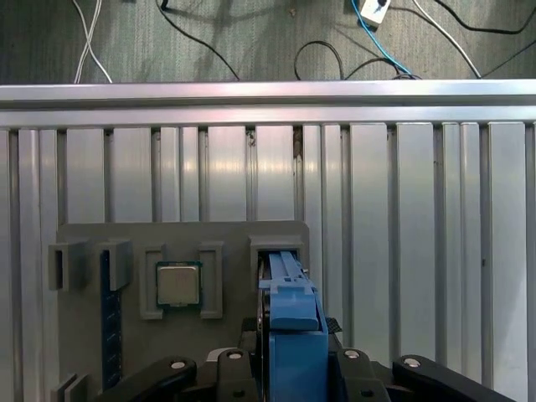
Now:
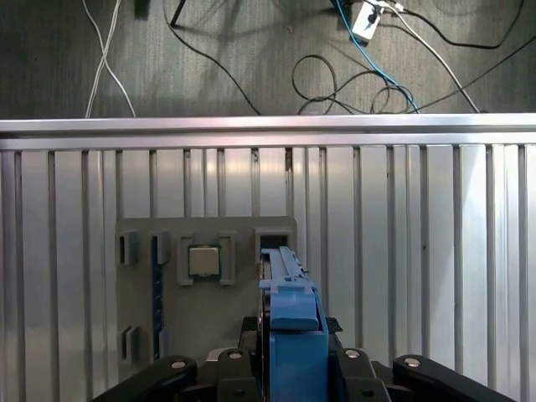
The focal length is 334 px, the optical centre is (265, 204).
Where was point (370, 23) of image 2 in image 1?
[380, 5]
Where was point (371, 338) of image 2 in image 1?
hidden
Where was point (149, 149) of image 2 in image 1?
[103, 128]
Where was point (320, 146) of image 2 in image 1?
[341, 124]
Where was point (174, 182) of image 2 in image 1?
[138, 175]
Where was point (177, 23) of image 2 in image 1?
[169, 5]
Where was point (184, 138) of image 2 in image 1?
[152, 113]
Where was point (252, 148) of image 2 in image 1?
[247, 127]
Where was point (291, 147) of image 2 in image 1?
[300, 125]
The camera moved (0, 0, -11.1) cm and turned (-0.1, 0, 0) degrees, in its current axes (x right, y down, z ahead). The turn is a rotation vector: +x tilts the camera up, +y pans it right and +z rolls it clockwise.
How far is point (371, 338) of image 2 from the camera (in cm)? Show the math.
Same point in image 1: hidden, so can't triangulate
Depth ≈ 39.2 cm
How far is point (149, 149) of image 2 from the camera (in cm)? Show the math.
Same point in image 1: (103, 128)
Lens distortion: small
With the camera's turn undone = (103, 128) rotated by (0.1, 0, 0) degrees = (103, 127)
Parallax in x = 103 - 149 = -46 px
Pixels from centre = 103 - 265 = -162 px
Depth = (focal length × move right - pixels from centre × move ahead) / parallax = (334 × 0 - (-162) × (-11.1)) / (-46) = (0 - 1798.2) / (-46) = -1798.2 / (-46) = 39.1 cm
